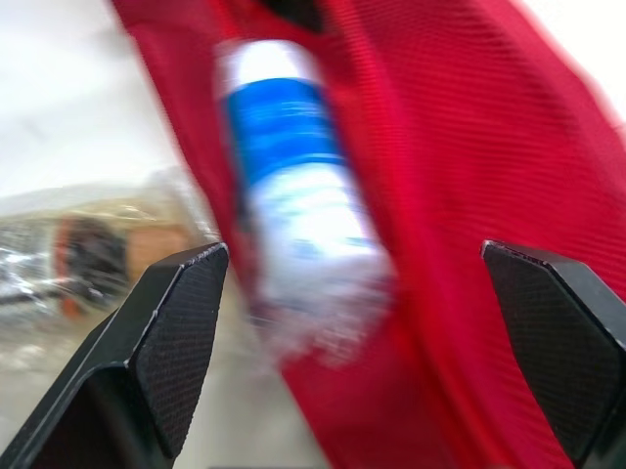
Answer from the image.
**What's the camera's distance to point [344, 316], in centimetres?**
11 centimetres

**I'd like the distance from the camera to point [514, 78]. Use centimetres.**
15 centimetres

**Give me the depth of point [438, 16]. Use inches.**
6 inches

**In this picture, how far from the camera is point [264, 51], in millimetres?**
127 millimetres

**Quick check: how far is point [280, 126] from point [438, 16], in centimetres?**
9 centimetres

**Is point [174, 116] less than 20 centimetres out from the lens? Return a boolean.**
true

